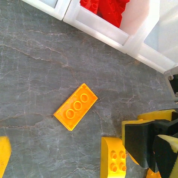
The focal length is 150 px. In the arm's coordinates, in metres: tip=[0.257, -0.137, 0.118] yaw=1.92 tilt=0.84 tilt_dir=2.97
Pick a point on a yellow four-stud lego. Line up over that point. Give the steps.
Yellow four-stud lego: at (113, 157)
Where the gripper would land: (40, 135)
Offset right in the image ~ 0.097 m
Offset up in the image ~ -0.032 m
Image right, in the arm's axes = (cos(yaw), sin(yaw)) = (cos(1.92), sin(1.92)) = (-0.342, 0.940)
Image up, in the arm's axes = (-sin(yaw), cos(yaw)) = (-0.940, -0.342)
Move = offset right * image right + offset up * image up = 0.097 * (-0.342, 0.940) + (-0.032) * (-0.940, -0.342) = (-0.003, 0.102) m
New position = tip + move = (0.257, -0.137) + (-0.003, 0.102) = (0.254, -0.035) m
Distance to move = sqrt((-0.003)**2 + 0.102**2) = 0.102 m
Already lined up (within 0.02 m)? 0.102 >= 0.02, so no
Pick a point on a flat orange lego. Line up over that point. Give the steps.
Flat orange lego: at (75, 107)
Where the gripper would land: (40, 135)
Offset right in the image ~ 0.043 m
Offset up in the image ~ 0.037 m
Image right, in the arm's axes = (cos(yaw), sin(yaw)) = (cos(1.92), sin(1.92)) = (-0.342, 0.940)
Image up, in the arm's axes = (-sin(yaw), cos(yaw)) = (-0.940, -0.342)
Move = offset right * image right + offset up * image up = 0.043 * (-0.342, 0.940) + 0.037 * (-0.940, -0.342) = (-0.049, 0.028) m
New position = tip + move = (0.257, -0.137) + (-0.049, 0.028) = (0.208, -0.109) m
Distance to move = sqrt((-0.049)**2 + 0.028**2) = 0.056 m
Already lined up (within 0.02 m)? 0.056 >= 0.02, so no
